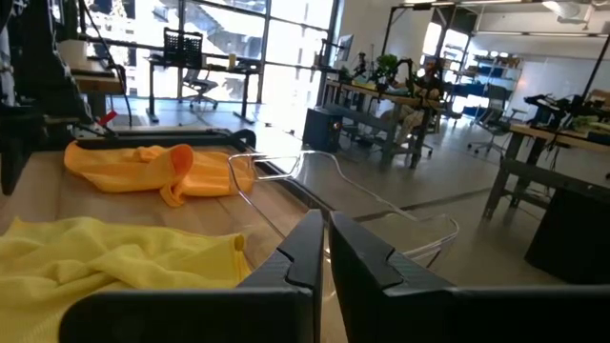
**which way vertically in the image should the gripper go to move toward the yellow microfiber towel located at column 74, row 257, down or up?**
Down.

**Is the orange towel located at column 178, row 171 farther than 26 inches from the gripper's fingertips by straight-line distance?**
No.

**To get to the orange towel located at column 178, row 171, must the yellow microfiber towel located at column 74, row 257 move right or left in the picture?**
Right.

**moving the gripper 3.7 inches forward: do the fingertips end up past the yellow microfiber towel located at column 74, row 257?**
No.

